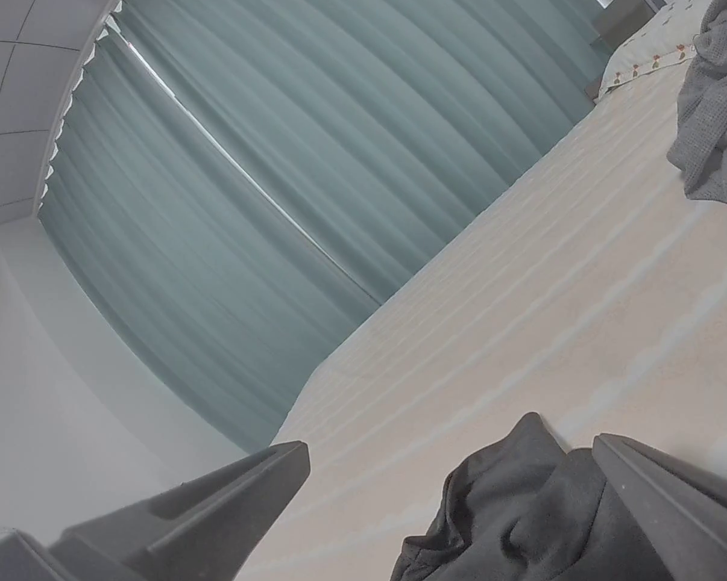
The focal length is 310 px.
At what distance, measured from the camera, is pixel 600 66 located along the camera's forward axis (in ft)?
3.036

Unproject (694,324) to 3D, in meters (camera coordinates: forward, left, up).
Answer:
(0.113, -0.184, -0.020)

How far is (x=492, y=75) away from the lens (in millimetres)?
1047

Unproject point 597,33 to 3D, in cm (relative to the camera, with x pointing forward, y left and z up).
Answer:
(87.6, -96.0, 117.8)

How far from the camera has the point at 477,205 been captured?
1.214 m

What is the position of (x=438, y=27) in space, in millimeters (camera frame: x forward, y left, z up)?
(1029, -247, 1085)

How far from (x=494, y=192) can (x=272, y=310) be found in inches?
48.56

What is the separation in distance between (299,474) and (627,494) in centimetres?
9.5

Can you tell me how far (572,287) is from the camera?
251mm

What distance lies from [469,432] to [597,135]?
2.275 feet

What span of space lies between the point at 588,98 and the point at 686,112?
1.244 m

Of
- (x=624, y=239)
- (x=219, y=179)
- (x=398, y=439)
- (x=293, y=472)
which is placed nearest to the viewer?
(x=293, y=472)

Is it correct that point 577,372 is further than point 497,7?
No

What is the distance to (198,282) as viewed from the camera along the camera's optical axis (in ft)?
5.704

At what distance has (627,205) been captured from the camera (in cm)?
25.3

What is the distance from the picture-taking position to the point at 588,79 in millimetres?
956

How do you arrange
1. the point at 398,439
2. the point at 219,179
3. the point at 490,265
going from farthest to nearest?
the point at 219,179 > the point at 490,265 > the point at 398,439

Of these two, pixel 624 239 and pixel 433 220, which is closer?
pixel 624 239

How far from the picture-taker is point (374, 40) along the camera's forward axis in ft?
3.622

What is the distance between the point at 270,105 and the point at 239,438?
2.100m

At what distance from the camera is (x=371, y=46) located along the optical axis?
43.92 inches

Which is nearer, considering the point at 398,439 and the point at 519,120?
the point at 398,439

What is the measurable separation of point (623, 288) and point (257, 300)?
65.82 inches
